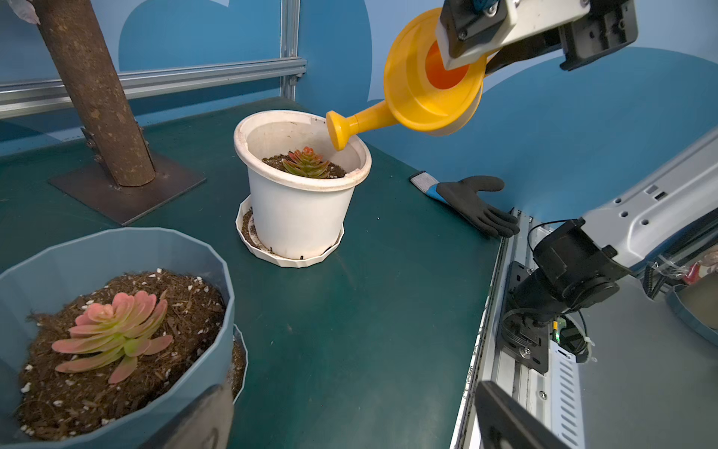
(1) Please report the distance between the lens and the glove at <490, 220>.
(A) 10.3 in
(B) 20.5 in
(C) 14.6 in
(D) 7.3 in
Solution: (B)
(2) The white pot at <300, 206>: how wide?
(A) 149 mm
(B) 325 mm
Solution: (A)
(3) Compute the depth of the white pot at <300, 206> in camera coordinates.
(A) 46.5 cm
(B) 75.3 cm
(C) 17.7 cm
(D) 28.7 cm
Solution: (D)
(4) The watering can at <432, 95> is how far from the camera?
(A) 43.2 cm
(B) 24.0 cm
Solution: (B)
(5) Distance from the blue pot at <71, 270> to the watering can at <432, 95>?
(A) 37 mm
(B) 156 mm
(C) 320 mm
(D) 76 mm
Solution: (C)
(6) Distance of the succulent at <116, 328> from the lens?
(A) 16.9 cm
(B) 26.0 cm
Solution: (A)
